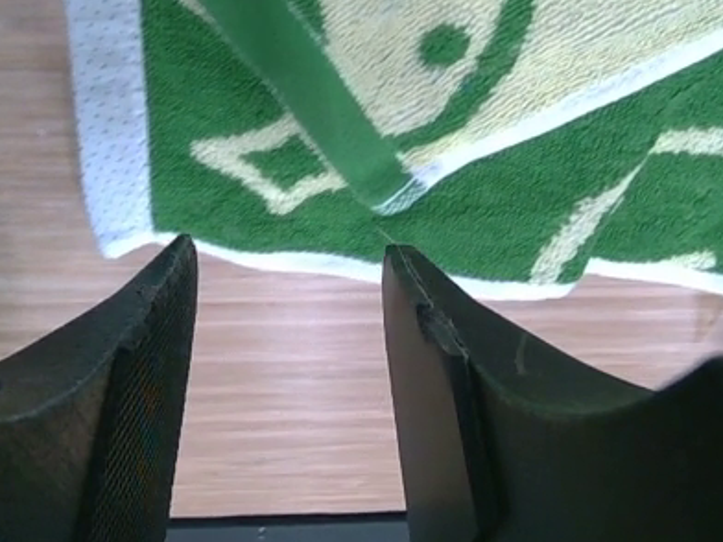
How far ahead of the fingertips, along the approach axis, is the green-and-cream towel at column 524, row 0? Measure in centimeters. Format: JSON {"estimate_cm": 5.3}
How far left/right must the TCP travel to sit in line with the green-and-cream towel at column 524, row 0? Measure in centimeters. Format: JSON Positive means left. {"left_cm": -5.2}
